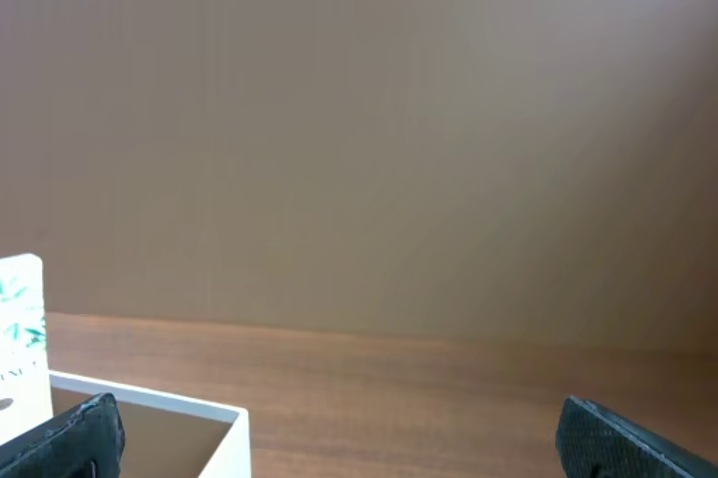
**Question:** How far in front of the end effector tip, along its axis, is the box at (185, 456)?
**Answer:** 17.5 centimetres.

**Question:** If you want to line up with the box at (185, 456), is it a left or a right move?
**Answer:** Left.

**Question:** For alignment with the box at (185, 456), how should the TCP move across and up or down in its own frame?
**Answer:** 12.7 centimetres left, then 21.3 centimetres down.

